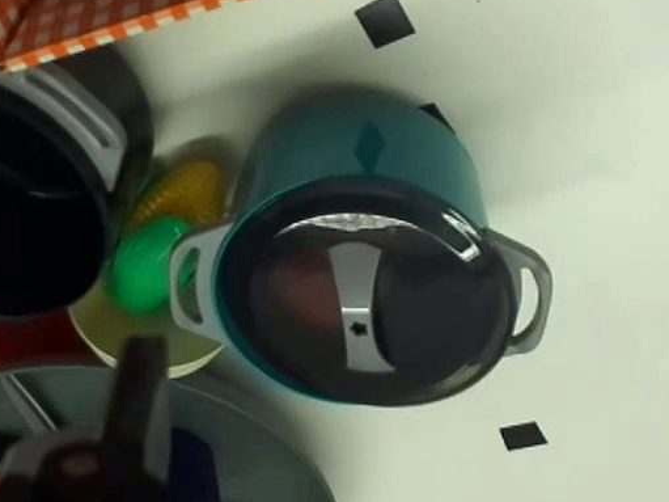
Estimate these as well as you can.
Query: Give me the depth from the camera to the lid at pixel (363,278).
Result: The camera is 35.3 cm from the lid at pixel (363,278).
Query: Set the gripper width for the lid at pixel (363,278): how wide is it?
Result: Maybe 11.4 cm.
